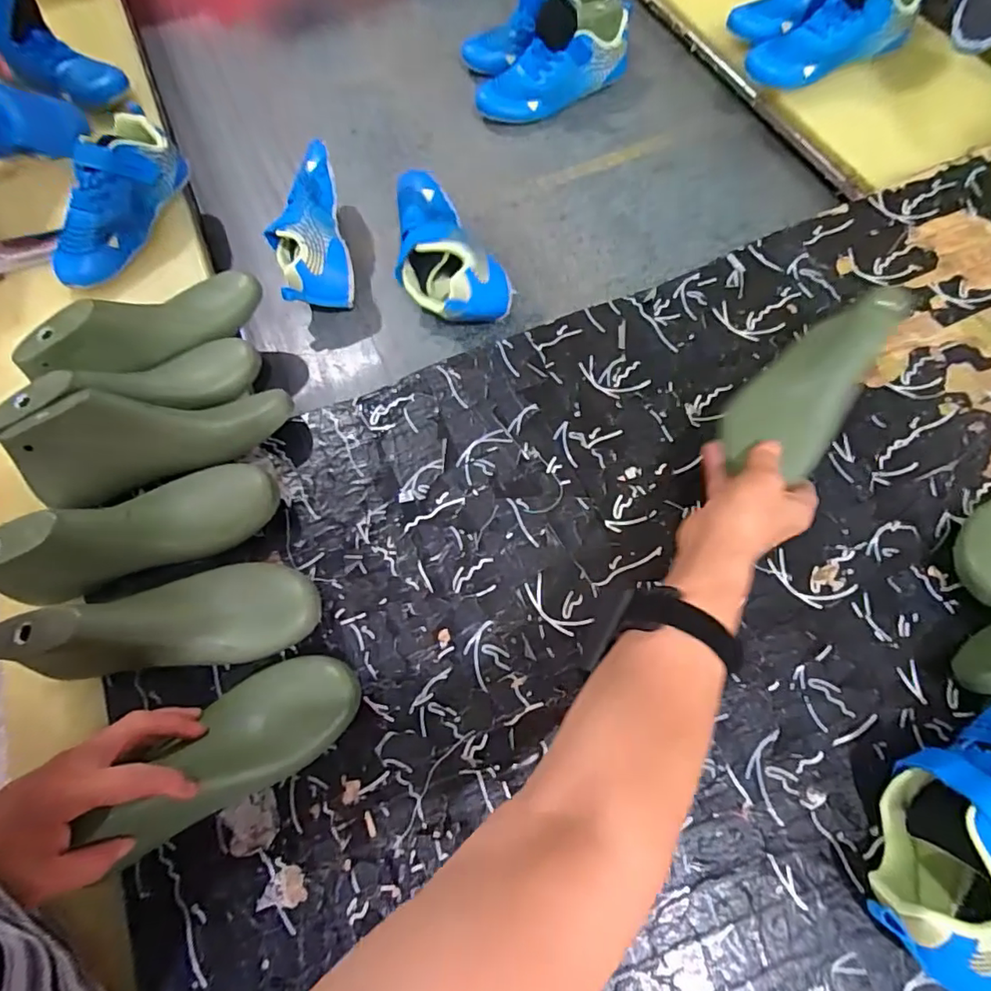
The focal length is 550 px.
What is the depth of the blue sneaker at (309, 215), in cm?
67.1
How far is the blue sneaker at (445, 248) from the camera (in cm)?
64.3
